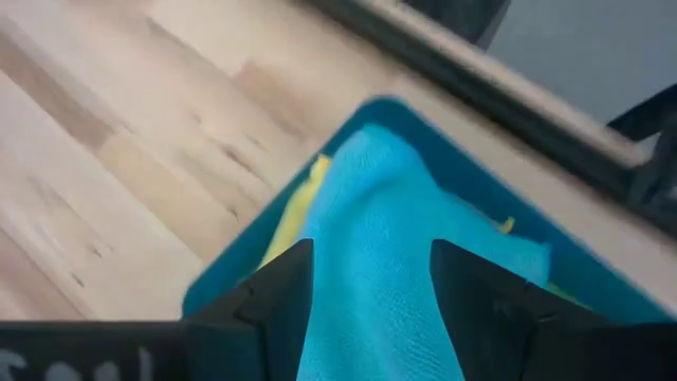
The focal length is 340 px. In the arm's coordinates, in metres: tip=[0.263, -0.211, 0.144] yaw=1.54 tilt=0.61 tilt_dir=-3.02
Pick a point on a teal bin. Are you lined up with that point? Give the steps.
Teal bin: pixel (579, 274)
Spot straight below the gripper: (374, 261)
Offset right in the picture ≈ 0.122 m
Offset up in the picture ≈ -0.007 m
Picture right, in the arm's axes = (cos(yaw), sin(yaw)) = (cos(1.54), sin(1.54)) = (0.031, 1.000)
Picture up, in the arm's axes = (-sin(yaw), cos(yaw)) = (-1.000, 0.031)
Move = offset right × picture right + offset up × picture up = 0.122 × (0.031, 1.000) + (-0.007) × (-1.000, 0.031) = (0.011, 0.122) m
Goal = tip + move = (0.263, -0.211) + (0.011, 0.122) = (0.274, -0.089) m
Length of the move = √(0.011² + 0.122²) = 0.122 m
Lined up (within 0.02 m)? 0.122 ≥ 0.02, so no
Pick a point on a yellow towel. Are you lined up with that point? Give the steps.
Yellow towel: pixel (297, 206)
Spot straight below the gripper: (374, 261)
Offset right in the picture ≈ -0.043 m
Offset up in the picture ≈ 0.032 m
Picture right, in the arm's axes = (cos(yaw), sin(yaw)) = (cos(1.54), sin(1.54)) = (0.031, 1.000)
Picture up, in the arm's axes = (-sin(yaw), cos(yaw)) = (-1.000, 0.031)
Move = offset right × picture right + offset up × picture up = -0.043 × (0.031, 1.000) + 0.032 × (-1.000, 0.031) = (-0.033, -0.042) m
Goal = tip + move = (0.263, -0.211) + (-0.033, -0.042) = (0.230, -0.253) m
Length of the move = √((-0.033)² + (-0.042)²) = 0.053 m
Lined up (within 0.02 m)? 0.053 ≥ 0.02, so no
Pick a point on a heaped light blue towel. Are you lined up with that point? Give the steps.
Heaped light blue towel: pixel (382, 211)
Spot straight below the gripper: (374, 261)
Offset right in the picture ≈ 0.005 m
Offset up in the picture ≈ 0.027 m
Picture right, in the arm's axes = (cos(yaw), sin(yaw)) = (cos(1.54), sin(1.54)) = (0.031, 1.000)
Picture up, in the arm's axes = (-sin(yaw), cos(yaw)) = (-1.000, 0.031)
Move = offset right × picture right + offset up × picture up = 0.005 × (0.031, 1.000) + 0.027 × (-1.000, 0.031) = (-0.027, 0.006) m
Goal = tip + move = (0.263, -0.211) + (-0.027, 0.006) = (0.236, -0.205) m
Length of the move = √((-0.027)² + 0.006²) = 0.028 m
Lined up (within 0.02 m)? 0.028 ≥ 0.02, so no
